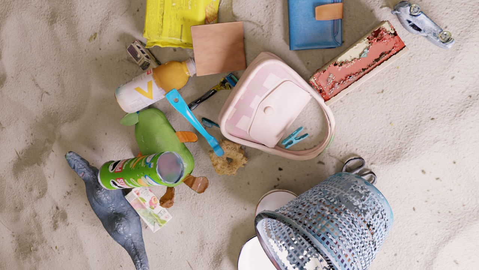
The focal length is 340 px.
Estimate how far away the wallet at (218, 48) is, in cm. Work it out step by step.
Edge pixels: (193, 50), (244, 44)
Actual size parallel to the image plane ≈ 10.6 cm
Size in the image = √((244 − 193)² + (50 − 44)²) = 51 px
Depth = focal length × actual size ÷ size in the image = 340 × 10.6 ÷ 51 = 70.7 cm
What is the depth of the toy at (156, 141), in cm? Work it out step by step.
Edge pixels: (126, 113), (172, 205)
Actual size parallel to the image plane ≈ 24.2 cm
Size in the image = √((172 − 126)² + (205 − 113)²) = 103 px
Depth = focal length × actual size ÷ size in the image = 340 × 24.2 ÷ 103 = 79.9 cm
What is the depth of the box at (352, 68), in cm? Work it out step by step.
Edge pixels: (319, 93), (397, 34)
Actual size parallel to the image plane ≈ 18.3 cm
Size in the image = √((397 − 319)² + (93 − 34)²) = 98 px
Depth = focal length × actual size ÷ size in the image = 340 × 18.3 ÷ 98 = 63.5 cm
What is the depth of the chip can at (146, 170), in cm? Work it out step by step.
Edge pixels: (98, 172), (184, 167)
Actual size parallel to the image plane ≈ 19.2 cm
Size in the image = √((184 − 98)² + (172 − 167)²) = 86 px
Depth = focal length × actual size ÷ size in the image = 340 × 19.2 ÷ 86 = 75.9 cm
